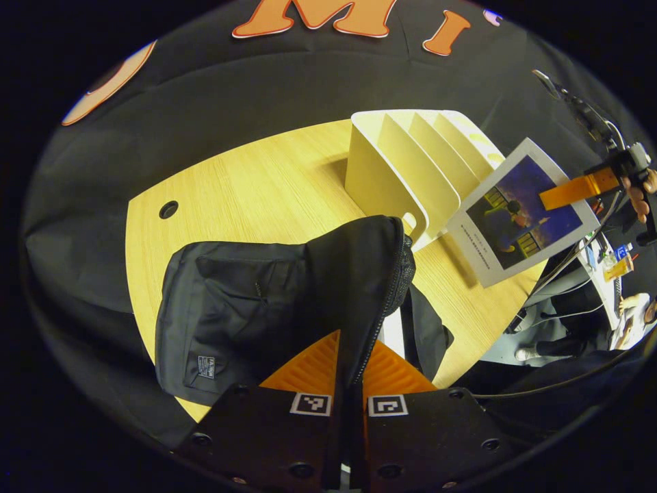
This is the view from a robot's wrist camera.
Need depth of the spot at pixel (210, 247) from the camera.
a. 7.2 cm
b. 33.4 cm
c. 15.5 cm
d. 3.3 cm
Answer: b
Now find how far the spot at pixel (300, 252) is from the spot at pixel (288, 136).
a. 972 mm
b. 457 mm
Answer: b
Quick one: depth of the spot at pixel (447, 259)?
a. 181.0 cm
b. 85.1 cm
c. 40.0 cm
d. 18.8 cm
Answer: c
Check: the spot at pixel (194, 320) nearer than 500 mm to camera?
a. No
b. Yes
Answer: b
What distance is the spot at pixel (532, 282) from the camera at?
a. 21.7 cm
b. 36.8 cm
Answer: b
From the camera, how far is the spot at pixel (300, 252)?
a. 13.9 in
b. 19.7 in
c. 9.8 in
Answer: a
